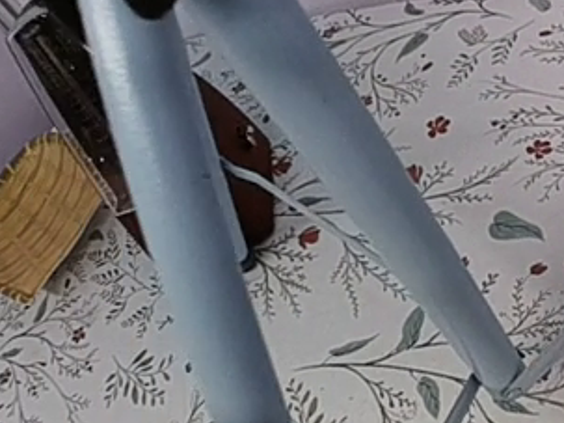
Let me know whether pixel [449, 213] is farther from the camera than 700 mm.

No

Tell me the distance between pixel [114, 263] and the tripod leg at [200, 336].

approx 417 mm

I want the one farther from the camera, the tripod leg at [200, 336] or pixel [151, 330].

Pixel [151, 330] is further.

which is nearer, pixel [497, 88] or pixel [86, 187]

Pixel [497, 88] is in front.

